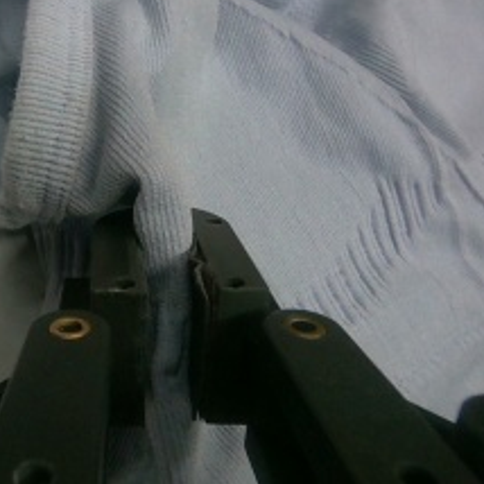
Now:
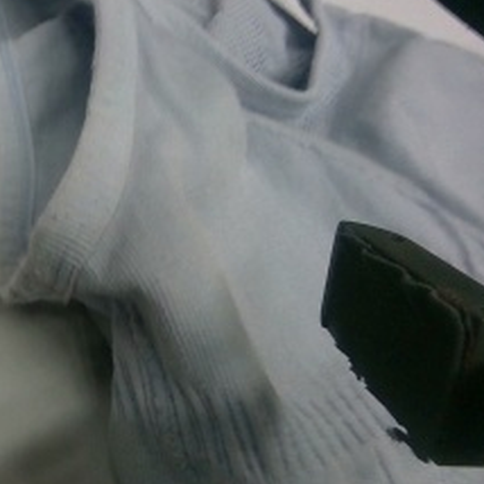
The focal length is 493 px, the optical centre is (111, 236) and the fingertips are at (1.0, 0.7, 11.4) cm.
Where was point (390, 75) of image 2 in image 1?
out of view
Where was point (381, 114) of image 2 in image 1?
[374, 13]
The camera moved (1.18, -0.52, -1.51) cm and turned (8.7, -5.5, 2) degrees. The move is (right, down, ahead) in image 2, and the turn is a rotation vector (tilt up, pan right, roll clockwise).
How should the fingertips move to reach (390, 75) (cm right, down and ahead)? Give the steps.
Same point in image 1: out of view, so can't triangulate
Depth by eye ≈ 23.6 cm
Right of the camera ≈ 13.5 cm
Down from the camera ≈ -7.8 cm
Offset = (right, down, depth) - fingertips = (13.5, -7.8, 23.6) - (1.0, 0.7, 11.4) = (12.5, -8.5, 12.2) cm
Would the fingertips close on that exact spot? no
